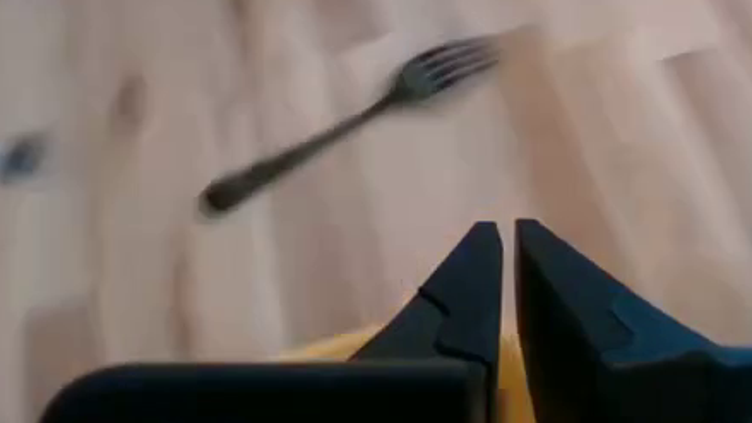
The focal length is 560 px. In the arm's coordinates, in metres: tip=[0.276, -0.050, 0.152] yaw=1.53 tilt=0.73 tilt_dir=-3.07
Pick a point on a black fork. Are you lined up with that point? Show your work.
Black fork: pixel (350, 124)
Going straight down, the gripper lands at: (509, 313)
Error right in the picture ≈ -0.081 m
Error up in the picture ≈ 0.097 m
Picture right, in the arm's axes = (cos(yaw), sin(yaw)) = (cos(1.53), sin(1.53)) = (0.041, 0.999)
Picture up, in the arm's axes = (-sin(yaw), cos(yaw)) = (-0.999, 0.041)
Move = error right · picture right + error up · picture up = -0.081 · (0.041, 0.999) + 0.097 · (-0.999, 0.041) = (-0.100, -0.077) m
Target = tip + move = (0.276, -0.050) + (-0.100, -0.077) = (0.176, -0.127) m
Distance to move = √((-0.100)² + (-0.077)²) = 0.126 m
Lined up (within 0.02 m)? 0.126 ≥ 0.02, so no
